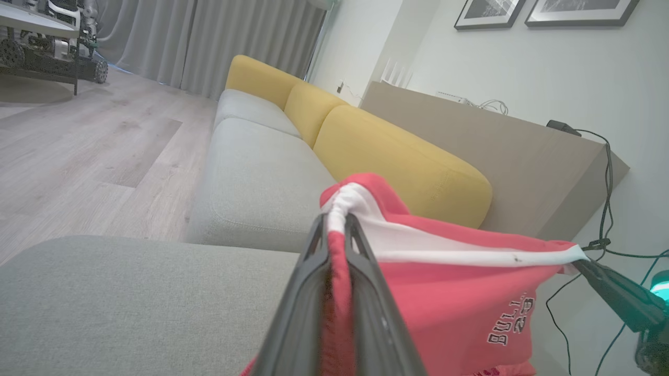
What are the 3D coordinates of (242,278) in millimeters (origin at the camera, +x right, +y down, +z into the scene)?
(-154, 166, 430)

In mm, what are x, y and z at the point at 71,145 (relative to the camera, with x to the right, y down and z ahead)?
(-1241, -167, 1156)

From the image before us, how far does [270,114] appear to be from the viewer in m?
1.845

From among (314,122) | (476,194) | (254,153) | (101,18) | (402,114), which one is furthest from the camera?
(101,18)

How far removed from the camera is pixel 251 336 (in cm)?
34.4

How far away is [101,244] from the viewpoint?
396mm

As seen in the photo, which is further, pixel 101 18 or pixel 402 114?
pixel 101 18

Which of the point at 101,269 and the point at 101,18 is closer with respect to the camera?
the point at 101,269

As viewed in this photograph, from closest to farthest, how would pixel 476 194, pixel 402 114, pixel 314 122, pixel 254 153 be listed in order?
pixel 476 194 → pixel 254 153 → pixel 402 114 → pixel 314 122

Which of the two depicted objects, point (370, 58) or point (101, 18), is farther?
point (101, 18)

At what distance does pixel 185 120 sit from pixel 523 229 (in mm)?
2272

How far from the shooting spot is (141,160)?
1.295 metres

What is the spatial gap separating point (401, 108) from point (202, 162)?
3.942 feet

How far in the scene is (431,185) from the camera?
786mm

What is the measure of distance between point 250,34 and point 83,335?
3.267 meters

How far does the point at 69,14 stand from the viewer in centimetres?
162.0

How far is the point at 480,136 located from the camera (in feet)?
3.165

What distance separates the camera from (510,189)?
32.60 inches

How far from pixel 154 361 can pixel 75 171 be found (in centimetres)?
117.3

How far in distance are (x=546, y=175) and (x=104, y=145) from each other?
1901mm

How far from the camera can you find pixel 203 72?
9.540 ft

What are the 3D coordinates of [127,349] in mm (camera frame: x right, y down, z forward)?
(-233, 192, 277)

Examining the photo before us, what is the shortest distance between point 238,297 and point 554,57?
4.769ft
